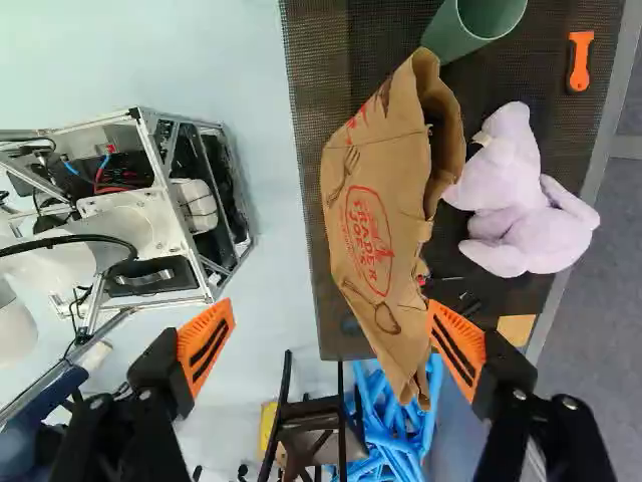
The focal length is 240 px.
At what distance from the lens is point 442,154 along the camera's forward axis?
21.4 centimetres

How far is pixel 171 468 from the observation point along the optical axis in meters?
0.078

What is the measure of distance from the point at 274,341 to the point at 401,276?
4.778ft

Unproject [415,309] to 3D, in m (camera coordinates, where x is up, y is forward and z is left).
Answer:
(-0.070, 0.283, -0.101)

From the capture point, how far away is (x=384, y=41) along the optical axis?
421 millimetres

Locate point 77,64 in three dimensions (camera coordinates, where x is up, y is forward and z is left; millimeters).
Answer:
(769, 938, 1046)

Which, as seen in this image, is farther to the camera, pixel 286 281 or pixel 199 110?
pixel 286 281

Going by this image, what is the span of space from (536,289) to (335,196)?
60.0 cm

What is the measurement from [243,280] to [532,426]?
1396mm

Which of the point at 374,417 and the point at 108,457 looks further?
the point at 374,417

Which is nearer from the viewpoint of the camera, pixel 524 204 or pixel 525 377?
pixel 525 377

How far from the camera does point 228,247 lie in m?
0.933

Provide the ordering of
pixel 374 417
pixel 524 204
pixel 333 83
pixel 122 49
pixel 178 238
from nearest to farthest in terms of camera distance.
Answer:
1. pixel 524 204
2. pixel 333 83
3. pixel 178 238
4. pixel 122 49
5. pixel 374 417

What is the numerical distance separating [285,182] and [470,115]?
0.844 metres

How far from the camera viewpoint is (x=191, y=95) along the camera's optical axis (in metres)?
0.999

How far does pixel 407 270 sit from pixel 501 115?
1.260ft

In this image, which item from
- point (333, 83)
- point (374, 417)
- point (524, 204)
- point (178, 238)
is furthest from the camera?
point (374, 417)

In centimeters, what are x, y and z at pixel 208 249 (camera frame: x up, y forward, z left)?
(0.3, 86.0, 43.8)

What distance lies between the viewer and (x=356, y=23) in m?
0.411

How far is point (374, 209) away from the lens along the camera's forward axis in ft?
1.108

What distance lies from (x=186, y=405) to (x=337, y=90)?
513mm

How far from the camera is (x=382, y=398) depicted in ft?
5.181

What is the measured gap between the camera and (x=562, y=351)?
0.610 metres
